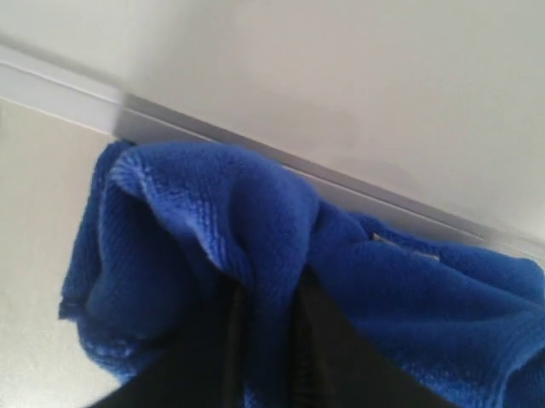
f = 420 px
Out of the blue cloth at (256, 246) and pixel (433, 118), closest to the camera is the blue cloth at (256, 246).
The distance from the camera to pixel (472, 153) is 5.8 inches.
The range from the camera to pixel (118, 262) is 3.8 inches.
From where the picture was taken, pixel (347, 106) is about 5.2 inches away.
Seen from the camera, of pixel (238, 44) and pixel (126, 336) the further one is pixel (238, 44).
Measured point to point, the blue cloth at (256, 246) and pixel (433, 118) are 3.1 inches apart.
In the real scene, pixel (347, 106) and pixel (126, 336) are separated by 3.5 inches, point to point.
